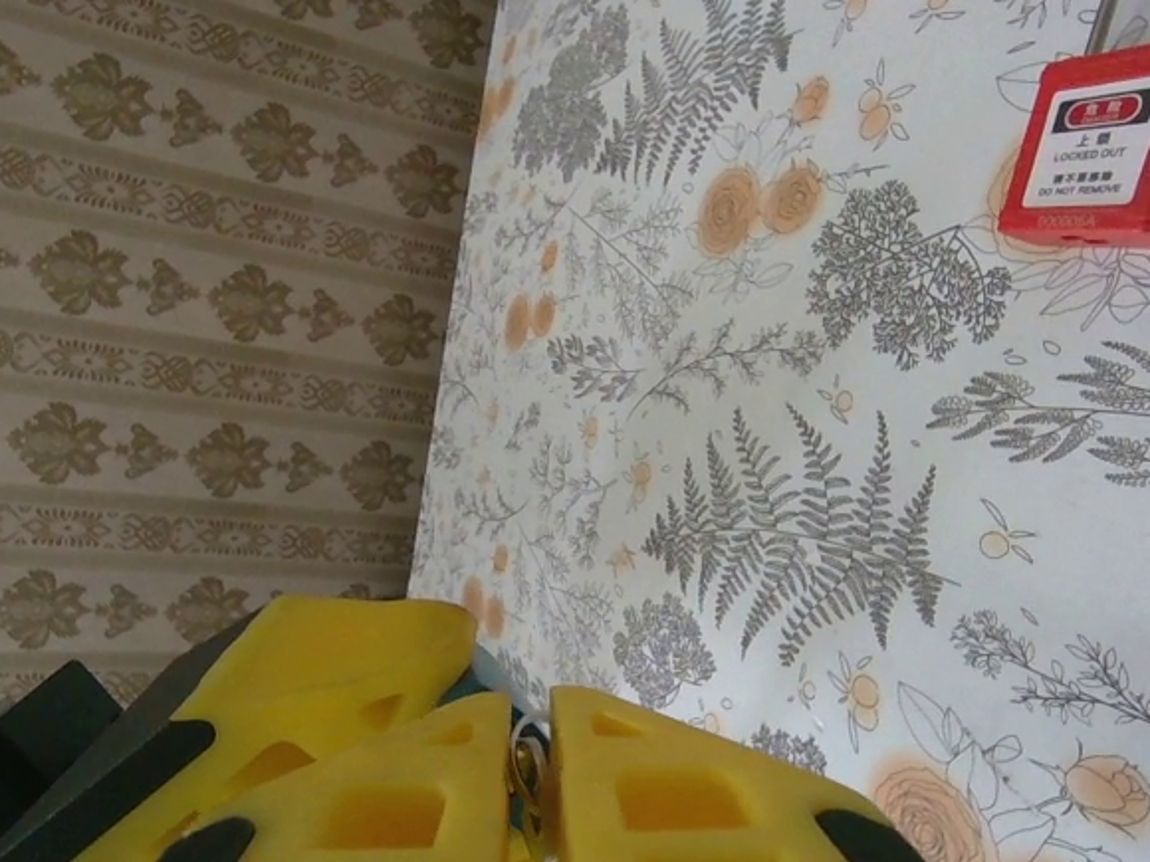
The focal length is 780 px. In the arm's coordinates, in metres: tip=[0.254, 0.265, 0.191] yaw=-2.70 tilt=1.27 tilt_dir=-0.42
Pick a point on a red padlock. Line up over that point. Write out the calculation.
Red padlock: pixel (1083, 141)
Going straight down, the gripper lands: right of the image
Error right in the image ≈ 0.012 m, ignoring height (the point only appears left of the landing spot because of the viewpoint)
Error up in the image ≈ 0.136 m
Image right, in the arm's axes = (cos(yaw), sin(yaw)) = (cos(-2.70), sin(-2.70)) = (-0.904, -0.427)
Image up, in the arm's axes = (-sin(yaw), cos(yaw)) = (0.427, -0.904)
Move = error right * image right + error up * image up = 0.012 * (-0.904, -0.427) + 0.136 * (0.427, -0.904) = (0.047, -0.128) m
Goal = tip + move = (0.254, 0.265) + (0.047, -0.128) = (0.301, 0.137) m
Length of the move = sqrt(0.047^2 + (-0.128)^2) = 0.136 m
Lined up already (within 0.02 m)? 0.136 >= 0.02, so no
